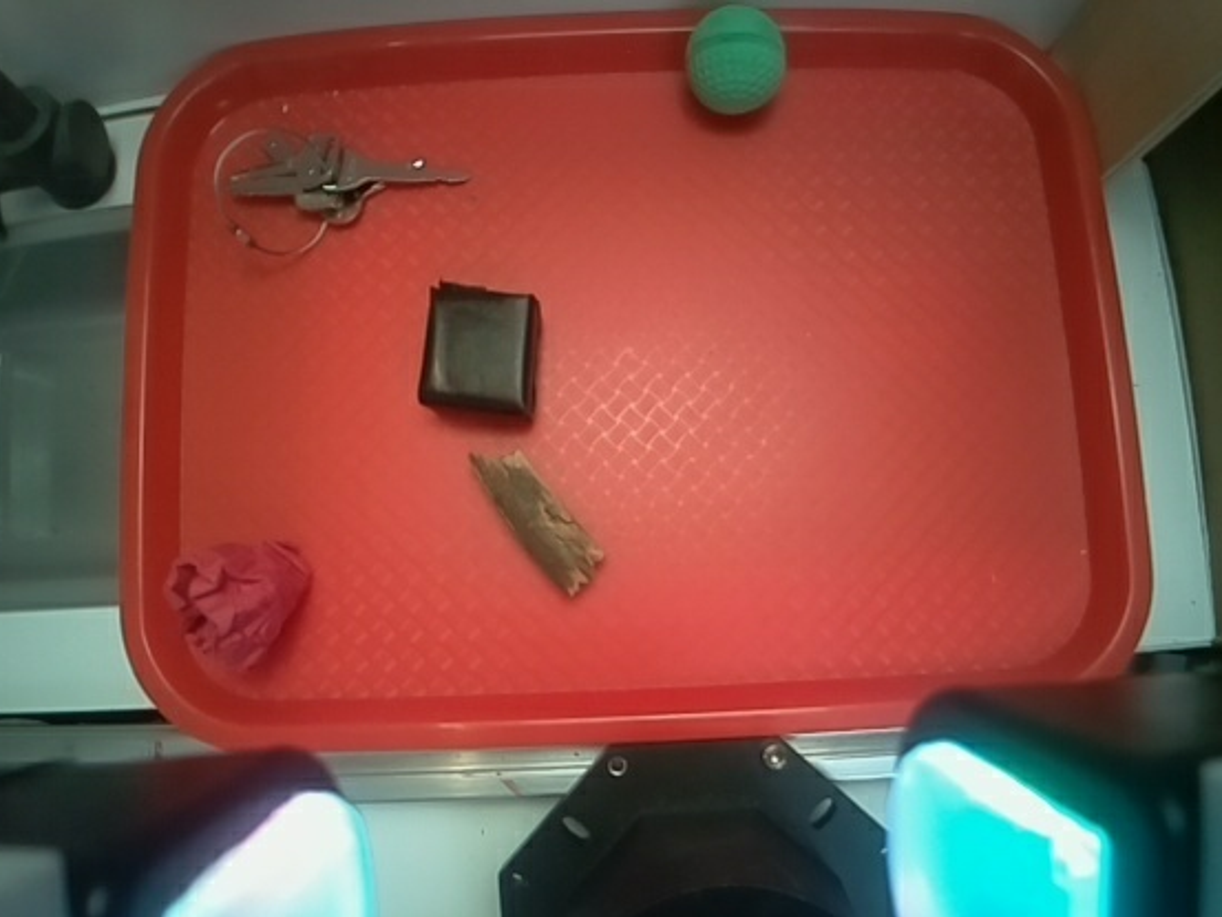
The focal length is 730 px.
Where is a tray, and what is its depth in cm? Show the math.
Position in the image: (854, 398)
Edge pixels: (127, 399), (1125, 357)
Size in pixels = sqrt((1125 - 127)^2 + (399 - 357)^2) = 999 px
True size: about 40.8 cm
Distance from the camera = focal length * true size / size in pixels = 730 * 40.8 / 999 = 29.8 cm
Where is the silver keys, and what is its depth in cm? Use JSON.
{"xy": [323, 173], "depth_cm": 29.5}
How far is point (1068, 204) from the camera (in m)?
0.303
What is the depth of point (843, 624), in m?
0.291
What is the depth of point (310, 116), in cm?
30.6
